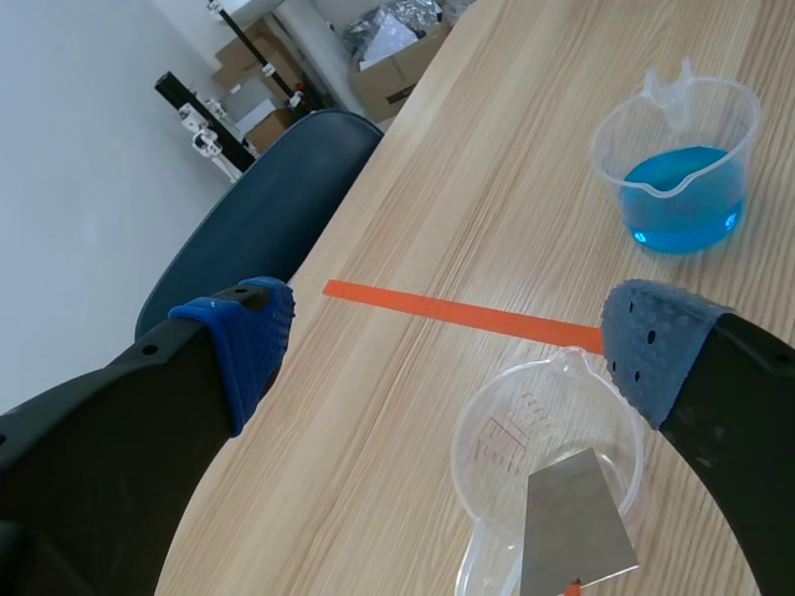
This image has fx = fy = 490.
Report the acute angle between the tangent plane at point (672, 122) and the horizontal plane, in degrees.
90 deg
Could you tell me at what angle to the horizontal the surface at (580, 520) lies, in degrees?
52 deg
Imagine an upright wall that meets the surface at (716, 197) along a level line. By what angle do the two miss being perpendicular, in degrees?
86 deg
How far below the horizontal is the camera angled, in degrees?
42 deg
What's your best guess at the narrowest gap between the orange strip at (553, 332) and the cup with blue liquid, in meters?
0.065 meters
